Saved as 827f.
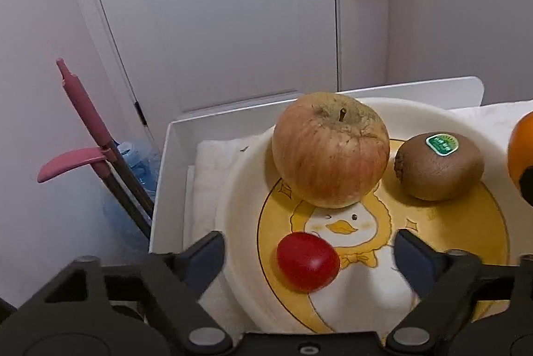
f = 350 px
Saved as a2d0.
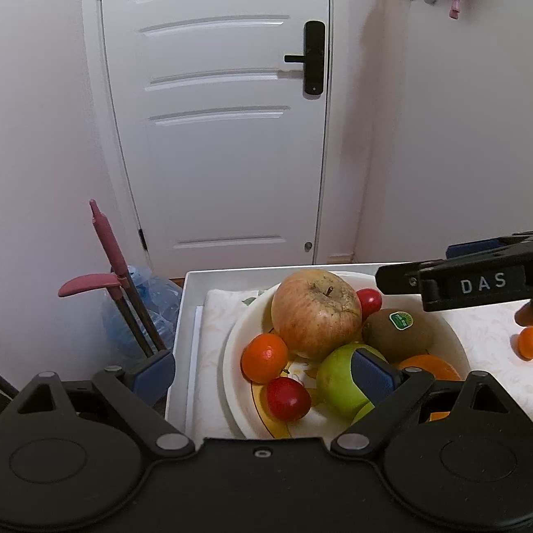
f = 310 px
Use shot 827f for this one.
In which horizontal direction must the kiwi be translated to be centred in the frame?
Left

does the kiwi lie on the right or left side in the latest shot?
Right

